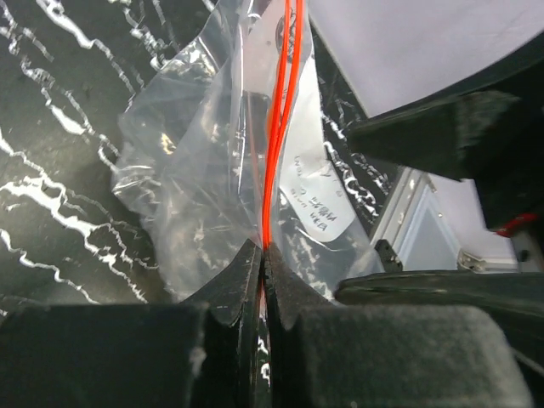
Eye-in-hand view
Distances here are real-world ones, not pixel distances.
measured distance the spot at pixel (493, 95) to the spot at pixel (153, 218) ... 0.249 metres
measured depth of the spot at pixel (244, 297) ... 0.086 metres
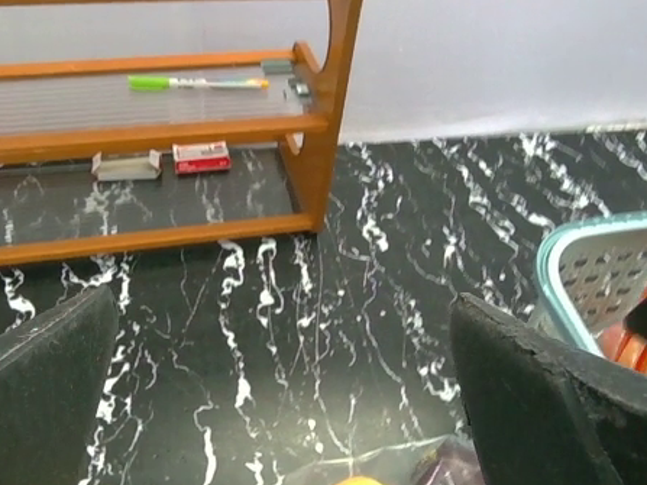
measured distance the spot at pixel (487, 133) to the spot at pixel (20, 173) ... 0.640 metres
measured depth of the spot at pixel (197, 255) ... 0.616 metres
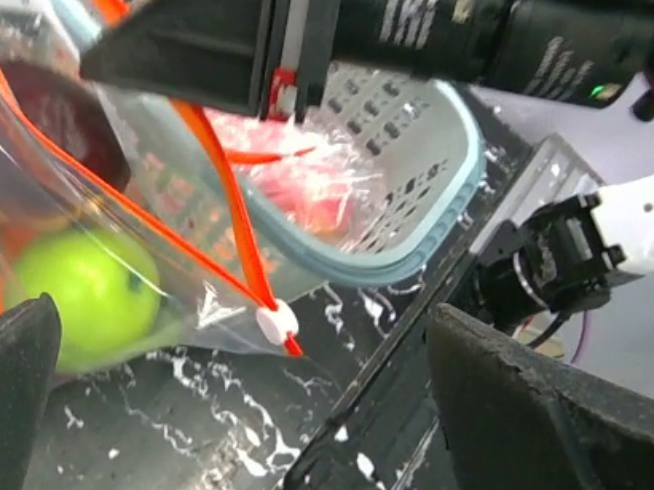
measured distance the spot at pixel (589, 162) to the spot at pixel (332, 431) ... 0.527 metres
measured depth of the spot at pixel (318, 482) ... 0.458 metres
